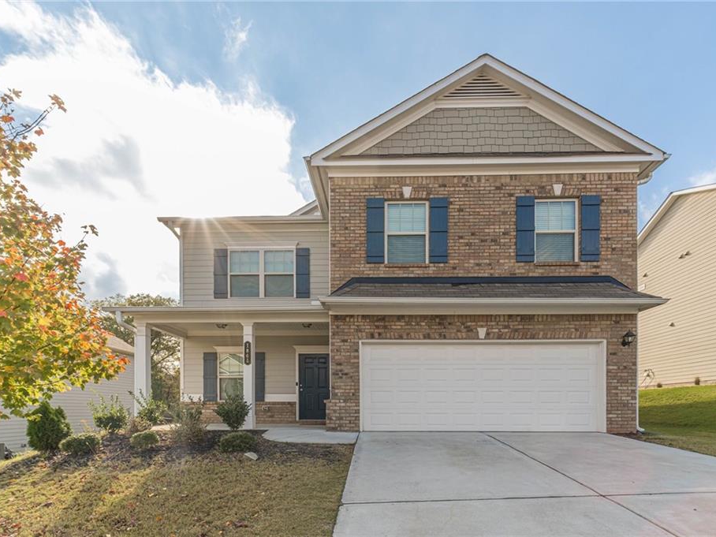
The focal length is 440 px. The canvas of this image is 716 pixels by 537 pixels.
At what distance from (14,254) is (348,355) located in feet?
21.8

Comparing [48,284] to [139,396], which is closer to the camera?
[48,284]

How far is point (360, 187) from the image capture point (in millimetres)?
10549

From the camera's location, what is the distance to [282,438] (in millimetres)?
8806

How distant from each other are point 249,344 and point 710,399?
45.9 ft

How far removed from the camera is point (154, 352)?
31.0 m

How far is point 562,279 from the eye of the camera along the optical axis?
32.7 feet

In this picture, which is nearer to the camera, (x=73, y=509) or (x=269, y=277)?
(x=73, y=509)

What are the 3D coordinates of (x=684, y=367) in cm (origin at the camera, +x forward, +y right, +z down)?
(1759, 1333, 402)

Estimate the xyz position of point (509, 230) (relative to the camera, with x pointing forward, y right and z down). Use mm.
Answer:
(10167, 3523, -883)

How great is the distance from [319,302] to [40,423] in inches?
221

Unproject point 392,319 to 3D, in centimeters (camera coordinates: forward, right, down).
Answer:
(972, 76, 113)

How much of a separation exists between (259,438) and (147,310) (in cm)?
431

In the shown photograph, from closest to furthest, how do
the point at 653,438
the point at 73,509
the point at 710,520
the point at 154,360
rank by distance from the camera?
the point at 710,520, the point at 73,509, the point at 653,438, the point at 154,360

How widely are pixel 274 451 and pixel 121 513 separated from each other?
2688 mm

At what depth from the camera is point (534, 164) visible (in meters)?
10.1

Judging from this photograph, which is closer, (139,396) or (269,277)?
(139,396)

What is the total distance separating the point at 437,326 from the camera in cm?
968

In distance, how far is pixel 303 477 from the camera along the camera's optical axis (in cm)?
599

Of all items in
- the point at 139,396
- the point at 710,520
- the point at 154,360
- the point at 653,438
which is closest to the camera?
the point at 710,520

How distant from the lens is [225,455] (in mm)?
7037

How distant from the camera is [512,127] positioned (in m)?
10.7

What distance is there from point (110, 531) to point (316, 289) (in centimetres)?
835
